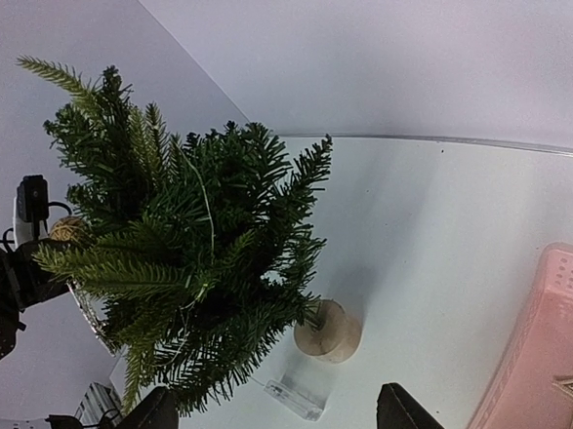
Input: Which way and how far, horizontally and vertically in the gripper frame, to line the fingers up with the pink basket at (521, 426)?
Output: right: 24.8 centimeters; down: 19.4 centimeters
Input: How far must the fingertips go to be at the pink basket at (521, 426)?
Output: 32.2 centimeters
